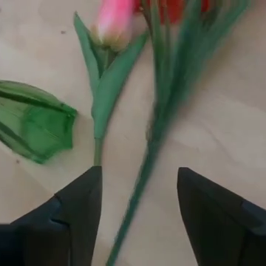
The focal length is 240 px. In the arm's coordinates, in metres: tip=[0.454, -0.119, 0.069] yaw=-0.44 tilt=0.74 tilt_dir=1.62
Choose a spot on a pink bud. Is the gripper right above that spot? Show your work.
Pink bud: pixel (115, 23)
Spot straight below the gripper: (175, 186)
Error right in the picture ≈ -0.032 m
Error up in the picture ≈ 0.123 m
Picture right, in the arm's axes = (cos(yaw), sin(yaw)) = (cos(-0.44), sin(-0.44)) = (0.905, -0.426)
Picture up, in the arm's axes = (-sin(yaw), cos(yaw)) = (0.426, 0.905)
Move = error right * picture right + error up * picture up = -0.032 * (0.905, -0.426) + 0.123 * (0.426, 0.905) = (0.023, 0.125) m
Target = tip + move = (0.454, -0.119) + (0.023, 0.125) = (0.477, 0.006) m
Distance to move = sqrt(0.023^2 + 0.125^2) = 0.127 m
Lined up (within 0.02 m)? 0.127 >= 0.02, so no
